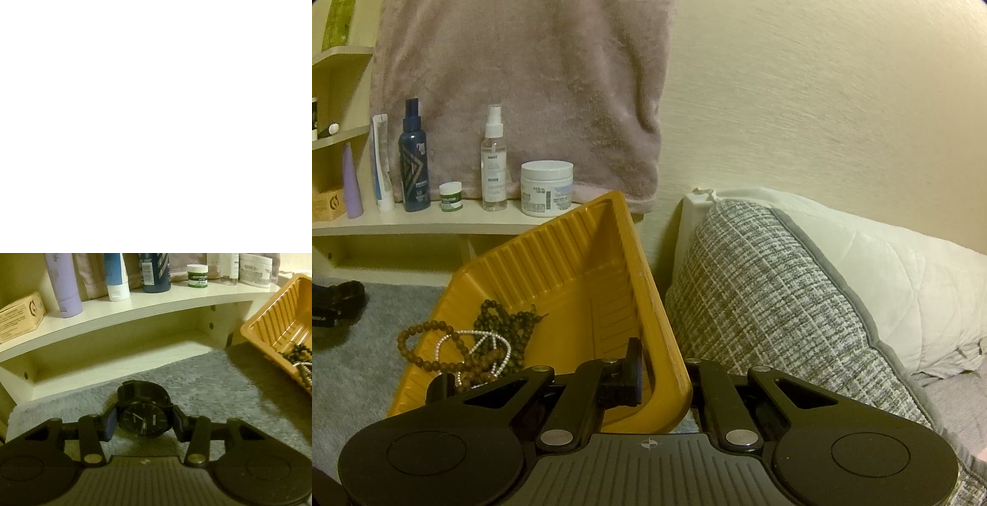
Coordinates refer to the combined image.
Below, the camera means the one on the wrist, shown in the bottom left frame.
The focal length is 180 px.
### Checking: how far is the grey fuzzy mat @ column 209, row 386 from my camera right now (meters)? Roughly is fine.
approx. 0.21 meters

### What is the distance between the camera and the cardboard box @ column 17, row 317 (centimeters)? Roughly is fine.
approx. 15 centimeters

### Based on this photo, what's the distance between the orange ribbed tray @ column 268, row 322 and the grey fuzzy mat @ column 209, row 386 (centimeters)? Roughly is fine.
approx. 15 centimeters

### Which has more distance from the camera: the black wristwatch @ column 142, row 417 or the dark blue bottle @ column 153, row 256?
the dark blue bottle

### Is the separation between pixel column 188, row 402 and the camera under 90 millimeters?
nope

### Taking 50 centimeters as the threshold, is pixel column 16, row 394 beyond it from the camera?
nope

